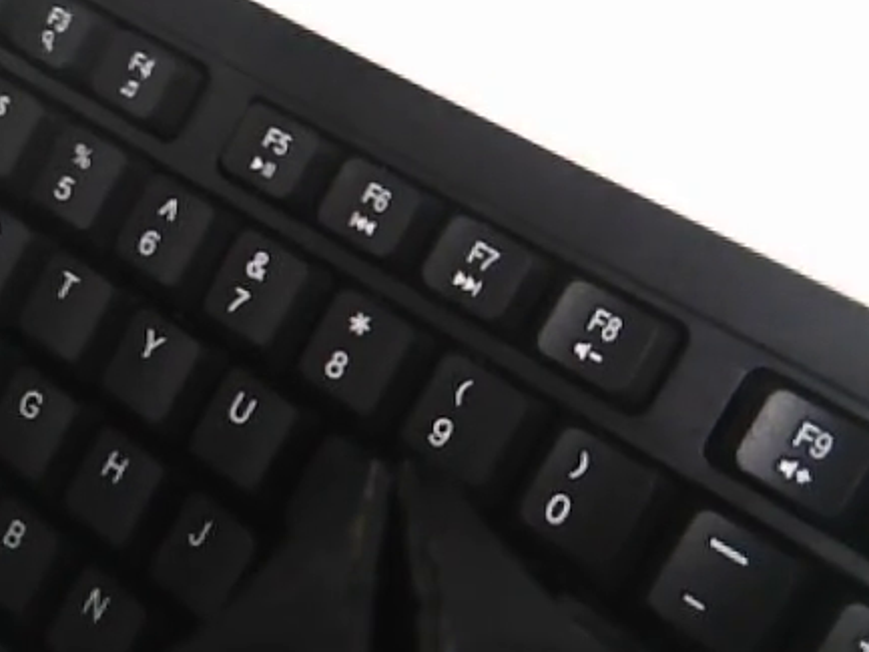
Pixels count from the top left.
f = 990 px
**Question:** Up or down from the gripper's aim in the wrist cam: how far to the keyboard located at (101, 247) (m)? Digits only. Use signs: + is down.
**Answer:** -0.025

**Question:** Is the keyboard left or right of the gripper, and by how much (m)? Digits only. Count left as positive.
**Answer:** 0.047

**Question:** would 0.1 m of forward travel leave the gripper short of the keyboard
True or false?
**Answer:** False

